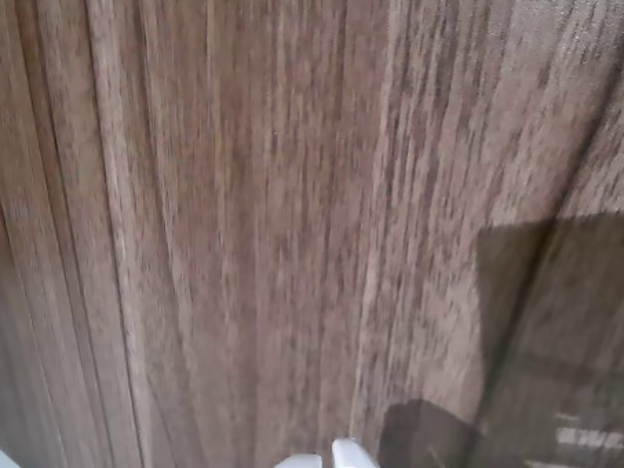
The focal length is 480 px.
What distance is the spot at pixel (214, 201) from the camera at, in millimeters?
The depth is 144 mm.

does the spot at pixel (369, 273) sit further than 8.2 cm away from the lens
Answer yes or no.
Yes

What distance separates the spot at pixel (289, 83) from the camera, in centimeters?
About 12.1 cm from the camera.

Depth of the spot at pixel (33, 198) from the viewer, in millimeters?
201 mm or so.

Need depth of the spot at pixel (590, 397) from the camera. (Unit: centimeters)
Estimated at 10.2 cm.

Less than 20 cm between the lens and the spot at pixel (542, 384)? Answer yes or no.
Yes

